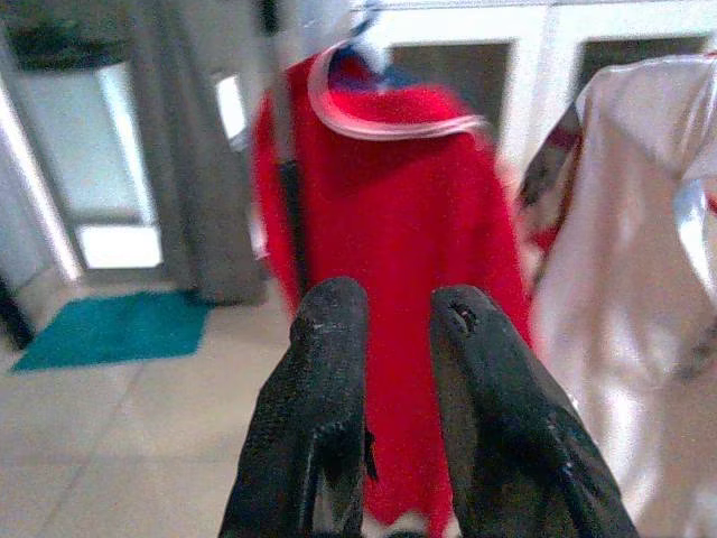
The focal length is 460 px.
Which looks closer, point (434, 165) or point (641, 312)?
point (434, 165)

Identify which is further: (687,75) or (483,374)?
(687,75)

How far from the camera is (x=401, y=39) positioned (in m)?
0.824

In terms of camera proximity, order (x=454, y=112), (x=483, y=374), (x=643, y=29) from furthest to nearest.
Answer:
(x=643, y=29) → (x=454, y=112) → (x=483, y=374)

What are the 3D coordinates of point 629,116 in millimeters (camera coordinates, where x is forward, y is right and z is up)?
(497, 290, 166)

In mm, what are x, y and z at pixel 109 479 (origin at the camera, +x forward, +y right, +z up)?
(959, -528, -439)

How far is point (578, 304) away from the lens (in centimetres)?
60.0

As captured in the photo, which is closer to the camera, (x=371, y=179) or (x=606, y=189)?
(x=371, y=179)

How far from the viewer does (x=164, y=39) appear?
1.014m

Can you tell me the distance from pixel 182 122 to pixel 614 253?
99.4cm

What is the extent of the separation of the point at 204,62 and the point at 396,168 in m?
0.869

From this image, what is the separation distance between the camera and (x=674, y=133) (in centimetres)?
46.8

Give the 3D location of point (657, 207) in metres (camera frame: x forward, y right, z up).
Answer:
(0.497, 0.320, 0.066)

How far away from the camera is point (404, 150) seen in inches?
14.74

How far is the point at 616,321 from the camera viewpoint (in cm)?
56.3

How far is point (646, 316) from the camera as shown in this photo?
0.538 metres

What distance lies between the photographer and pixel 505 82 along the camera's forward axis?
2.861 ft

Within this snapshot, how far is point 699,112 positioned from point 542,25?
455 mm

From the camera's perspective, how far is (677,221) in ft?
1.596

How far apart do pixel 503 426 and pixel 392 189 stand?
345 mm

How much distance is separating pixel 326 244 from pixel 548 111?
647 mm

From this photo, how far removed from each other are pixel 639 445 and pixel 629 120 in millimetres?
416

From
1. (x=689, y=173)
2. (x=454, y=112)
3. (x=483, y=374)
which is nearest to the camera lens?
(x=483, y=374)
